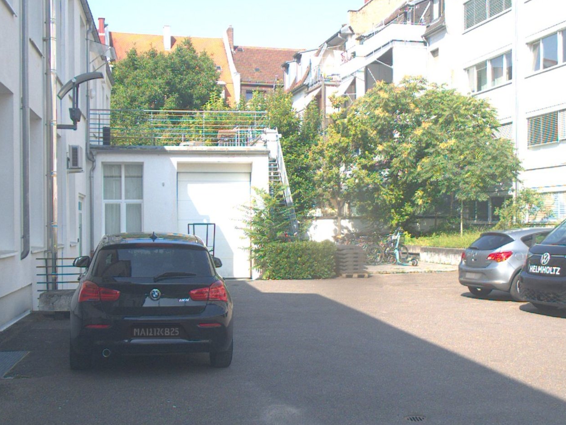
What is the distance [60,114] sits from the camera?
16.7 m

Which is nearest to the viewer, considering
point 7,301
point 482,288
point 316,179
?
point 7,301

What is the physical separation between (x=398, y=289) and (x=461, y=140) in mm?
12445

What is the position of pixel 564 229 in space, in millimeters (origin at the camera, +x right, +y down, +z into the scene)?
(5199, 298, 13635)

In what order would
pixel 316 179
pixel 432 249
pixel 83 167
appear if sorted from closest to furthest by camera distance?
1. pixel 83 167
2. pixel 432 249
3. pixel 316 179

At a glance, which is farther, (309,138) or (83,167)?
(309,138)

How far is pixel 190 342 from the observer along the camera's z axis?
7445 mm

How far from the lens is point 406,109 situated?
31.9 meters

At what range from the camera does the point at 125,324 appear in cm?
728

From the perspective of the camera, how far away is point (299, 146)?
35.2m

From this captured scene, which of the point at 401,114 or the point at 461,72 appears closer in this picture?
the point at 401,114

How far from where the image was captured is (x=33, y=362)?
8.13 metres

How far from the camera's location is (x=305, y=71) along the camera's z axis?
181ft

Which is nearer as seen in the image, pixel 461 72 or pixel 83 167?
pixel 83 167

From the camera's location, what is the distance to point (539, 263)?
42.9 ft

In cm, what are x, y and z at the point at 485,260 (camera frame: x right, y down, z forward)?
(430, 98, 1567)

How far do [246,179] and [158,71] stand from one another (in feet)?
104

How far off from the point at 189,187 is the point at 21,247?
12.3m

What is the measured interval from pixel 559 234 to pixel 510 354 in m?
5.47

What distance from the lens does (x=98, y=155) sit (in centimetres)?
2288

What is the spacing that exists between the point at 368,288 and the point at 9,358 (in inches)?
454

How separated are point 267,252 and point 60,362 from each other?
46.9 ft

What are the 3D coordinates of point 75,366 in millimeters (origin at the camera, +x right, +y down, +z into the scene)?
(-2208, 1558, 7727)
